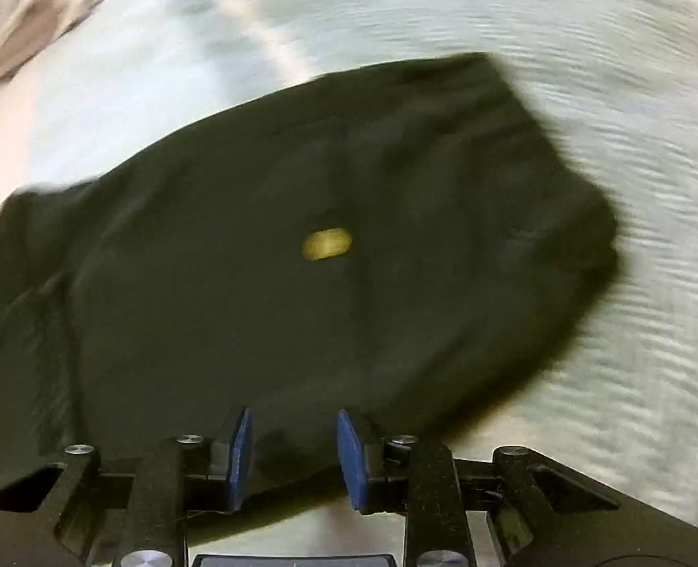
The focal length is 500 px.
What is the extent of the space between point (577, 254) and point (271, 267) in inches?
5.62

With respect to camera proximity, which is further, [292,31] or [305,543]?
[292,31]

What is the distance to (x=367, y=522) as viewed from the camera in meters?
0.18

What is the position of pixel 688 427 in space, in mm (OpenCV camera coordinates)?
(143, 57, 164)

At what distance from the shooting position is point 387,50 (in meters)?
0.34

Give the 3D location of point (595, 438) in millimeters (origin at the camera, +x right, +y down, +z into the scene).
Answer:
(102, 60, 177)

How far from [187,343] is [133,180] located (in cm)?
11.9

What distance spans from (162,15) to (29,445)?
48.7 cm

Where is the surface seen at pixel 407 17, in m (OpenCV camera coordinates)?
(0.053, -0.209, 0.354)

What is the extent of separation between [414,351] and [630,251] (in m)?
0.12

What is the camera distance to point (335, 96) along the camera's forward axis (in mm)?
262

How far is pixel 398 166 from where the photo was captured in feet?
0.78

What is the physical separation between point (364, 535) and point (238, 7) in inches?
18.58

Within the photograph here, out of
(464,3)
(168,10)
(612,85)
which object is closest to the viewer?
(612,85)

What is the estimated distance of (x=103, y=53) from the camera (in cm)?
48.0

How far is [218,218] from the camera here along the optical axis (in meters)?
0.26

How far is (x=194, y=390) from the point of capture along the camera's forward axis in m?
0.22

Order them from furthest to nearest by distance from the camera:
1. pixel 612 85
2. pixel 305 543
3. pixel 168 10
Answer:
pixel 168 10 > pixel 612 85 > pixel 305 543

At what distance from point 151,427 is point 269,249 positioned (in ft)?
0.34

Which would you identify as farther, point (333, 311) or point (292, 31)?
point (292, 31)

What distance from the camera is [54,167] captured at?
14.86 inches

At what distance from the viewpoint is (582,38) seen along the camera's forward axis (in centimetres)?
28.6

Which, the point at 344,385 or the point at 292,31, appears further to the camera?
the point at 292,31
